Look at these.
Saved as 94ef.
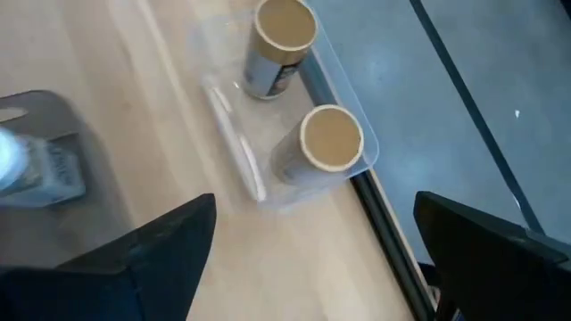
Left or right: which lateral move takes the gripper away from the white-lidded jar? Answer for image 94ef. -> Right
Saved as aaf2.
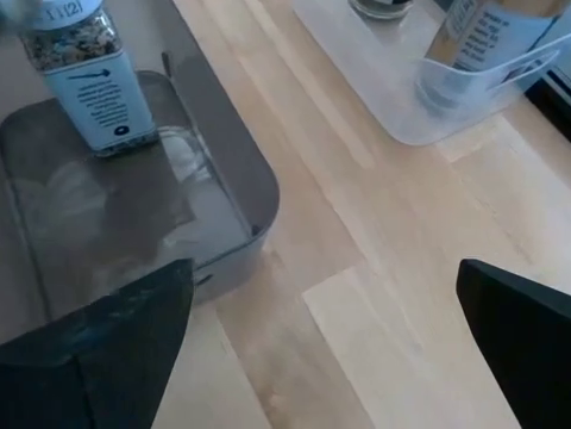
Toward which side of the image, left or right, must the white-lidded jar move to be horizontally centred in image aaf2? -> Right
